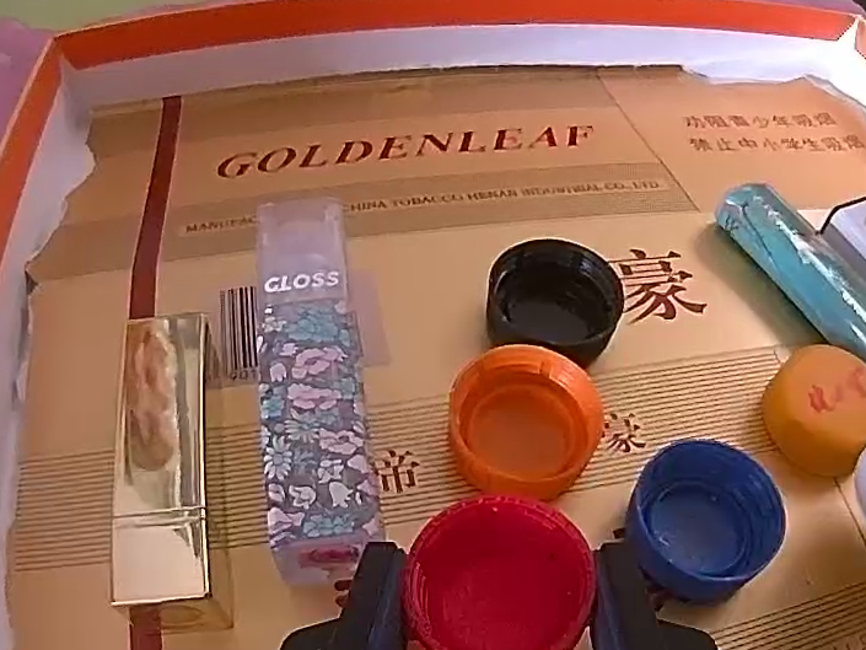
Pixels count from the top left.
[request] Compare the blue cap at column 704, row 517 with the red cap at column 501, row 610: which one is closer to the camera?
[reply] the red cap
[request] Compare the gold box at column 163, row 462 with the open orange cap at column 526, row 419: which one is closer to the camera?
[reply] the gold box
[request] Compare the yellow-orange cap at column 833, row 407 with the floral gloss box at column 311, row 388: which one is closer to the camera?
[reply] the floral gloss box
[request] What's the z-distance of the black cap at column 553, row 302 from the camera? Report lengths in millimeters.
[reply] 171 mm
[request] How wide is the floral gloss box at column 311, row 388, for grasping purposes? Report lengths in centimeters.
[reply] 2.0 cm
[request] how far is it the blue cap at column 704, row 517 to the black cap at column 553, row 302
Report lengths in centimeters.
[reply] 5.8 cm
